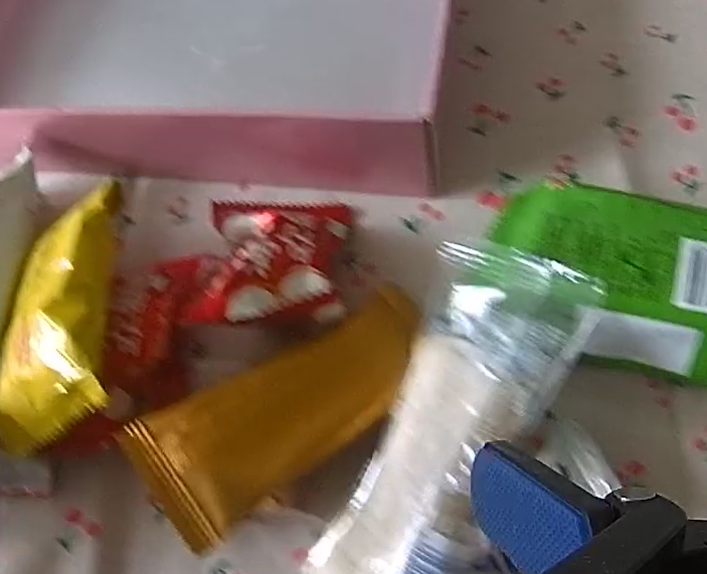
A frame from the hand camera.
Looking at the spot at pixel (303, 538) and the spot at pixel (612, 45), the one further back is the spot at pixel (612, 45).
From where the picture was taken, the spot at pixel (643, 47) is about 28.8 centimetres away.
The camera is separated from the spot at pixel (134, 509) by 23.3 centimetres.
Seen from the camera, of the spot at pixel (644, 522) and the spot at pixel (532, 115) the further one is the spot at pixel (532, 115).
